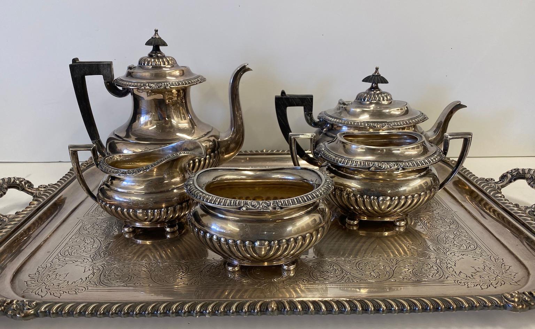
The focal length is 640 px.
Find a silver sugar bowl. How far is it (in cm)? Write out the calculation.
Position in the image: (383, 171)
Edge pixels: (295, 163), (458, 169)
Size in pixels = sqrt((458 - 295)**2 + (169 - 163)**2) = 163 px
Real size ~ 19.4 cm
Depth = focal length * real size / size in pixels = 640 * 19.4 / 163 = 76.2 cm
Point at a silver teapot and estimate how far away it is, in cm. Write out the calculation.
Position in the image: (363, 115)
Edge pixels: (276, 116), (464, 107)
Size in pixels = sqrt((464 - 276)**2 + (116 - 107)**2) = 188 px
Real size ~ 25.7 cm
Depth = focal length * real size / size in pixels = 640 * 25.7 / 188 = 87.5 cm
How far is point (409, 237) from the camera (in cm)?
77.7
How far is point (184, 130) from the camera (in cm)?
83.5
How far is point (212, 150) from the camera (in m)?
0.852
